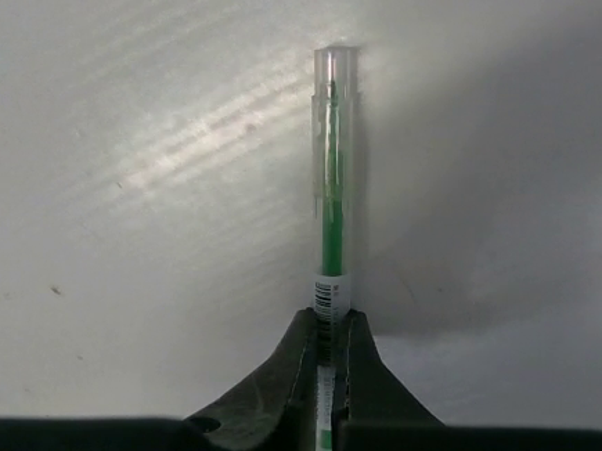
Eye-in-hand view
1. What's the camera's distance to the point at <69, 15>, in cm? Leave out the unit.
13.7
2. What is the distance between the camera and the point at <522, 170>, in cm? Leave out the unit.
12.7
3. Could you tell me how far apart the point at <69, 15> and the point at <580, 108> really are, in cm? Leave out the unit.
12.2
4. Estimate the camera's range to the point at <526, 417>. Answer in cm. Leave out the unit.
14.6
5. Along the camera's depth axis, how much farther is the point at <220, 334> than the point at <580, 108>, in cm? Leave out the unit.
3.7
